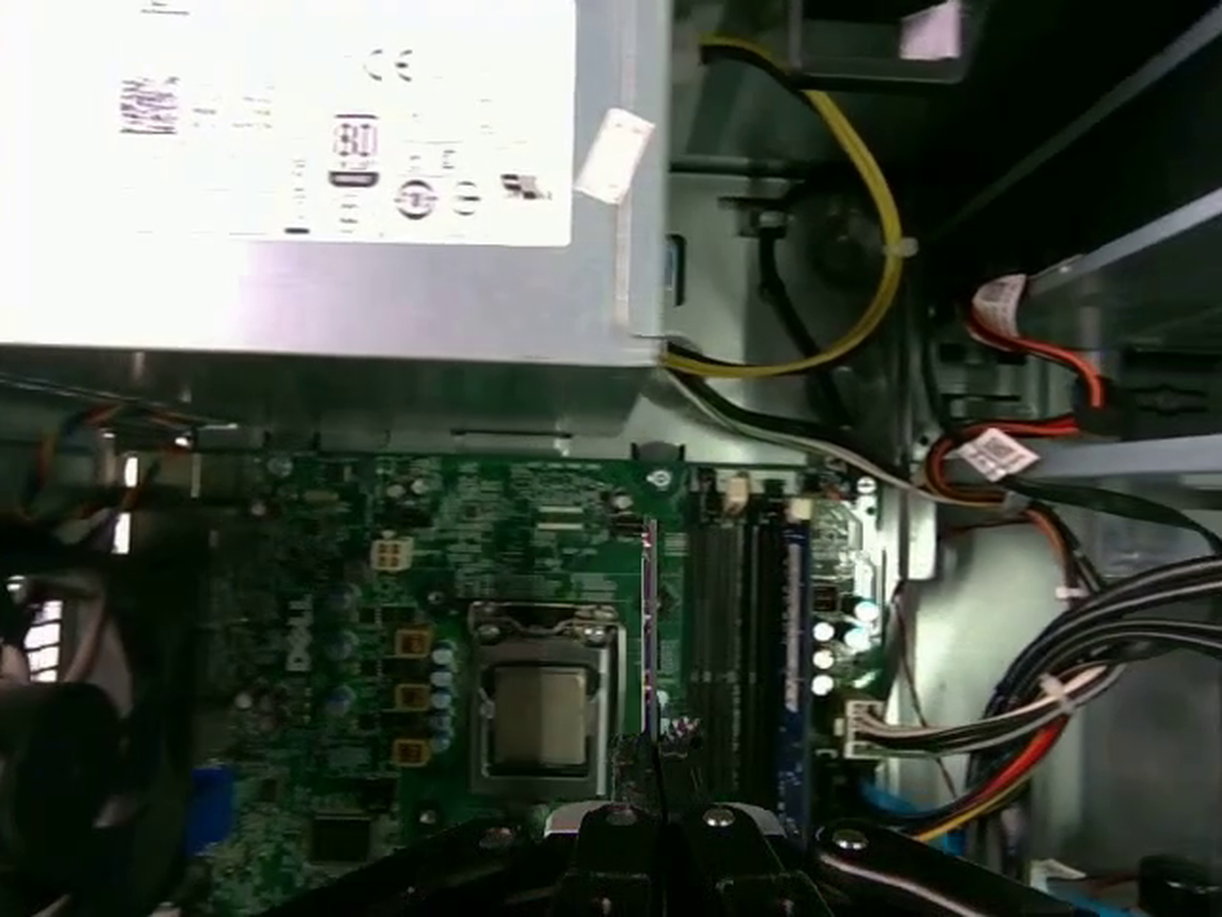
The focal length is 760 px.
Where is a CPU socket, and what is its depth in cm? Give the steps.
Pixel: (548, 660)
Opposite edges: (546, 604), (546, 797)
Size in the image = 797 - 604 = 193 px
Actual size ~ 6.5 cm
Distance = focal length * actual size / size in the image = 760 * 6.5 / 193 = 25.6 cm
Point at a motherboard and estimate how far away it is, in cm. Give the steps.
Pixel: (443, 629)
Opposite edges: (211, 684), (828, 692)
Size in the image = sqrt((828 - 211)**2 + (692 - 684)**2) = 617 px
Actual size ~ 21.0 cm
Distance = focal length * actual size / size in the image = 760 * 21.0 / 617 = 25.9 cm
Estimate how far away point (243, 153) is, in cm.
12.3
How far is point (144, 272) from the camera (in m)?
0.122
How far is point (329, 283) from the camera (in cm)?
12.3
